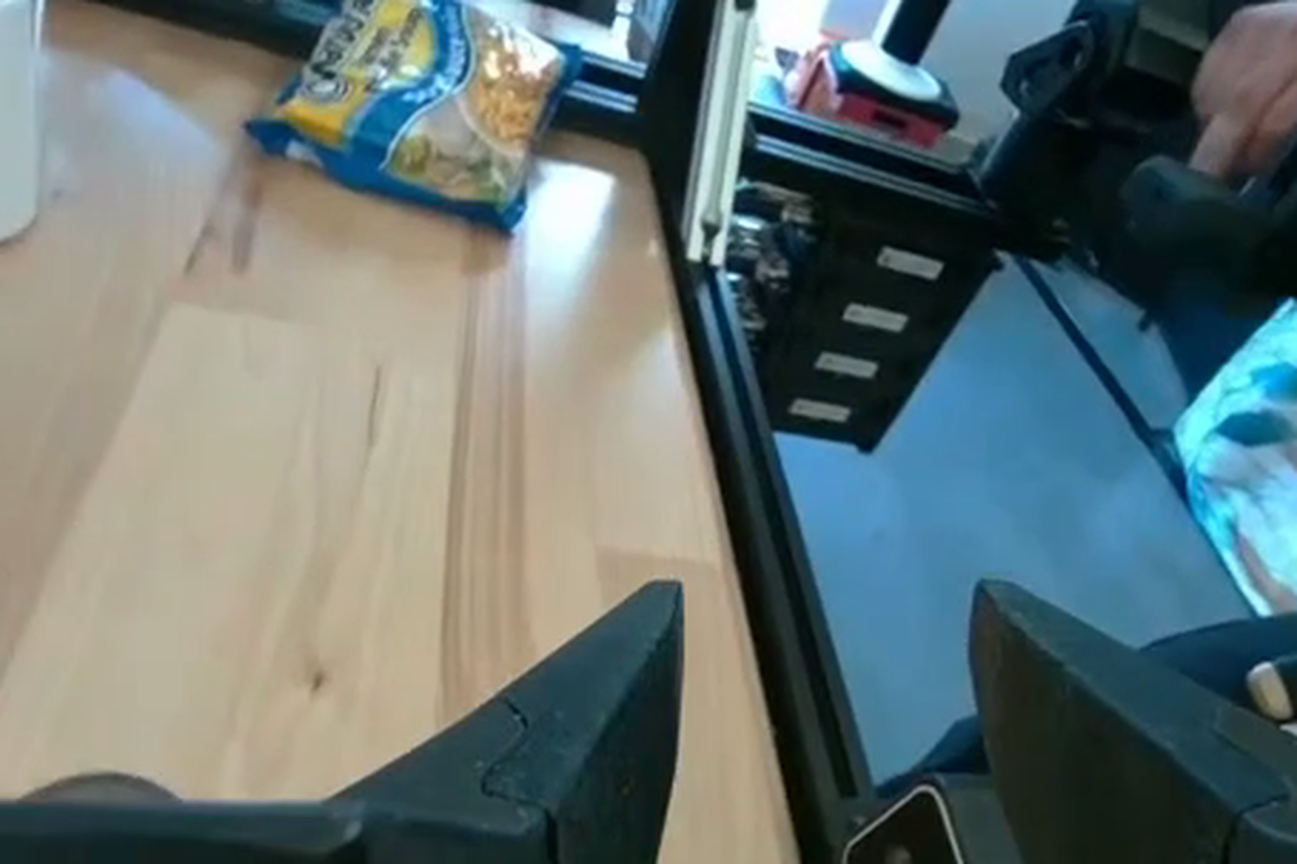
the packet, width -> 3.9 inches
